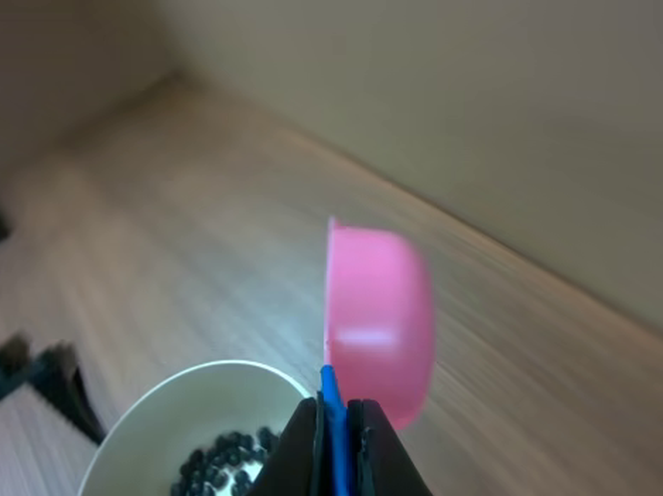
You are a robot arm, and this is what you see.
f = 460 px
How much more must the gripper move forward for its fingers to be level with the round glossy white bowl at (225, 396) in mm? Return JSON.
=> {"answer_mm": 194}
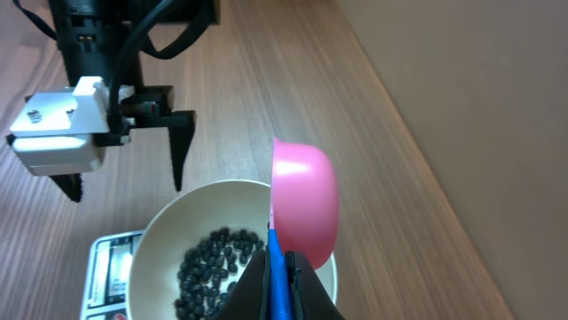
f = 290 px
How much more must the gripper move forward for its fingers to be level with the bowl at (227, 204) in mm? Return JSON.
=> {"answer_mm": 179}
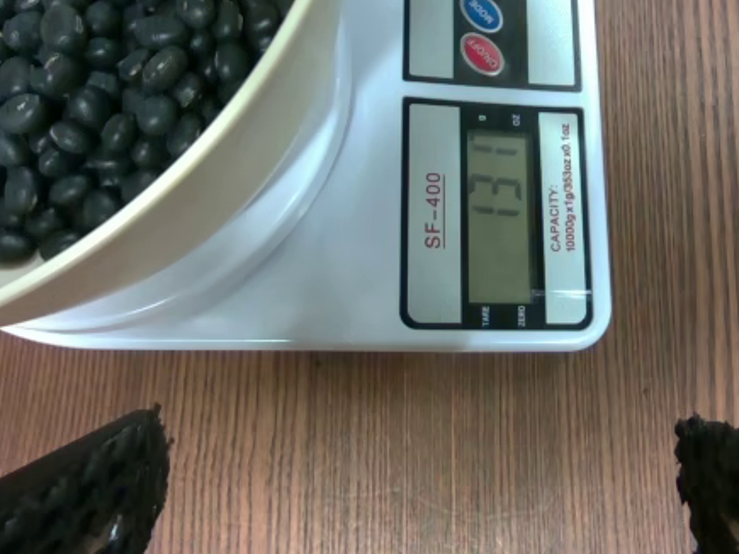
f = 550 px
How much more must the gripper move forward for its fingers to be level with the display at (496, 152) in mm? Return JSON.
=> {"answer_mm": 90}
